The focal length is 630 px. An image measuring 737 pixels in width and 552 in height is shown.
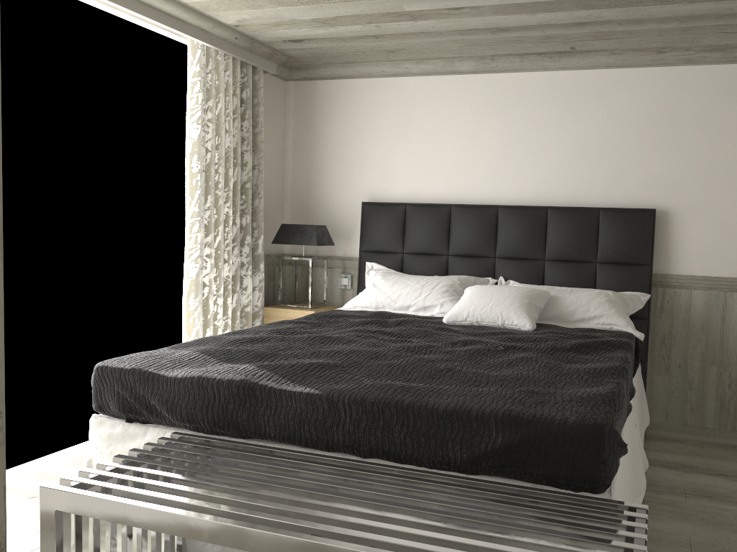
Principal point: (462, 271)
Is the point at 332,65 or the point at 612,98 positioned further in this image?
the point at 332,65

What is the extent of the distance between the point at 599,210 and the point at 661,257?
59cm

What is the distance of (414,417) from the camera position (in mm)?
2285

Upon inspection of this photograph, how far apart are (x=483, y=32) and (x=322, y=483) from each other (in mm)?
3342

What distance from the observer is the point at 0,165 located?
24.4 inches

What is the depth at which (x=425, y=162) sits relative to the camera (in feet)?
17.4

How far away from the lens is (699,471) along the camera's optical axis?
383 centimetres

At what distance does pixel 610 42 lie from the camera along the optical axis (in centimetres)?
447

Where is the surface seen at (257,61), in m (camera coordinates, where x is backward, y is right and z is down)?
(-4.91, -1.60, -1.64)

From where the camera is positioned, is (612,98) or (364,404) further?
(612,98)

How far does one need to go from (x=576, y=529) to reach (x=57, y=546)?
63.7 inches

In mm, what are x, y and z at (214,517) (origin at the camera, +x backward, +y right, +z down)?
(-1812, -717, 709)

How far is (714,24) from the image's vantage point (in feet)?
13.2

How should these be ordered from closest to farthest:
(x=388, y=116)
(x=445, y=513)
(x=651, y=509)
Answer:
(x=445, y=513), (x=651, y=509), (x=388, y=116)

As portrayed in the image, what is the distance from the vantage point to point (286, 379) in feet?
8.37

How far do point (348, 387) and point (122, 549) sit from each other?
97cm

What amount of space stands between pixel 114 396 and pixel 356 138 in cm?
331

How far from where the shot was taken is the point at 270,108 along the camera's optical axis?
17.9ft

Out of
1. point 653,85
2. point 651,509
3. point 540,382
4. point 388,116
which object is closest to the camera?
point 540,382

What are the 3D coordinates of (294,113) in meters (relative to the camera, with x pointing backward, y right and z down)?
(-5.64, -1.51, -1.41)

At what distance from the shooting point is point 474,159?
5.17 meters

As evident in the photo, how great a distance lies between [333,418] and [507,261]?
9.23ft

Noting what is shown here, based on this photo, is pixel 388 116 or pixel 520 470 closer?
pixel 520 470
